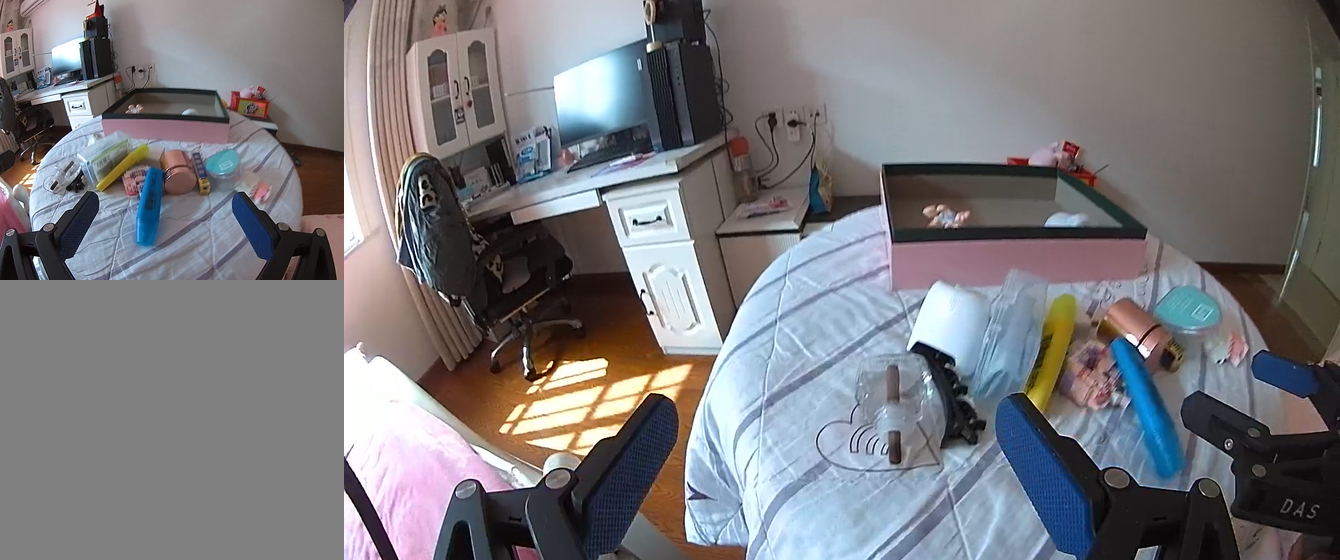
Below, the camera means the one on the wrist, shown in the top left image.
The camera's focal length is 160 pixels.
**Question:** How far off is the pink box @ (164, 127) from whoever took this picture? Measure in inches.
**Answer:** 12.8 in

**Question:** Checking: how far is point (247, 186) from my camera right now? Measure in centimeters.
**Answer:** 19.5 cm

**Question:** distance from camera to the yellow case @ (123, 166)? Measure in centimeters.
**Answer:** 22.5 cm

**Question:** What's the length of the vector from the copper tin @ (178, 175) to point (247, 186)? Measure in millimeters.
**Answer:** 97 mm

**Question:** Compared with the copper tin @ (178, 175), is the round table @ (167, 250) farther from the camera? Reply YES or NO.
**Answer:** NO

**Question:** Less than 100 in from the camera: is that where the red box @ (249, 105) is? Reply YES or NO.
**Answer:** YES

